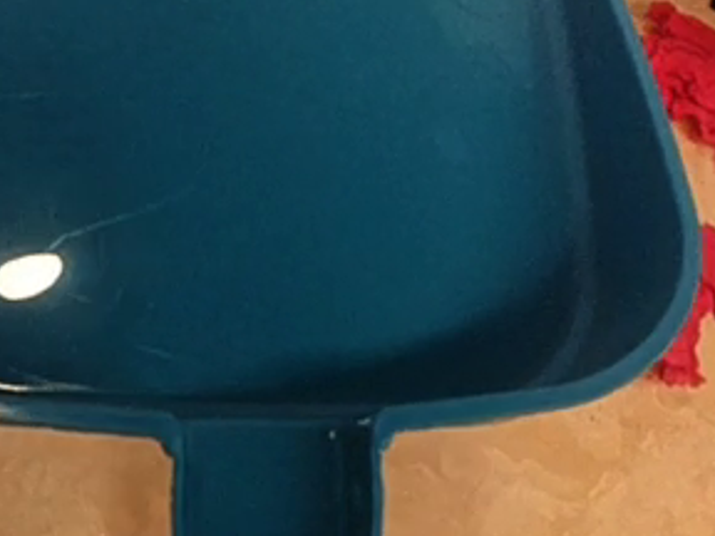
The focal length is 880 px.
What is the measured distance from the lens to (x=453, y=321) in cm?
11.7

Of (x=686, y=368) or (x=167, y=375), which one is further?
(x=686, y=368)

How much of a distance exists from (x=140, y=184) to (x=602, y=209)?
6.5 centimetres

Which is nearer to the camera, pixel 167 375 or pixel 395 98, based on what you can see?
pixel 167 375

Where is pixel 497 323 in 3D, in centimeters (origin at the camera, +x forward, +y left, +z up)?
(11.8, -1.9, -0.7)

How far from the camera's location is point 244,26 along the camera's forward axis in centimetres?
12.5

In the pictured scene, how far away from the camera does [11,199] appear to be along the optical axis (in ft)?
0.353

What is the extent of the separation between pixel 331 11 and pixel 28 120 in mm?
48

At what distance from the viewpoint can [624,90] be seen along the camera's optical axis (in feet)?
0.405

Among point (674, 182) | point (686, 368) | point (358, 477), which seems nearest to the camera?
point (358, 477)

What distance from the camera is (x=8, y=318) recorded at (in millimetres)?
103

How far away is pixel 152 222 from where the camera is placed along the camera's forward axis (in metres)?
0.111

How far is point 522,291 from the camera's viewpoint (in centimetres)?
12.1

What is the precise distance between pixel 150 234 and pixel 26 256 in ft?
0.054

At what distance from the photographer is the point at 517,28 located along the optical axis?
13.9 centimetres

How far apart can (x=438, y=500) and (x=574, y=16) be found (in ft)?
0.719

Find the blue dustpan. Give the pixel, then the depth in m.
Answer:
[232, 145], 0.118 m

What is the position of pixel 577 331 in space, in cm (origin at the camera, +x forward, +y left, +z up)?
(11.8, -3.0, -0.9)
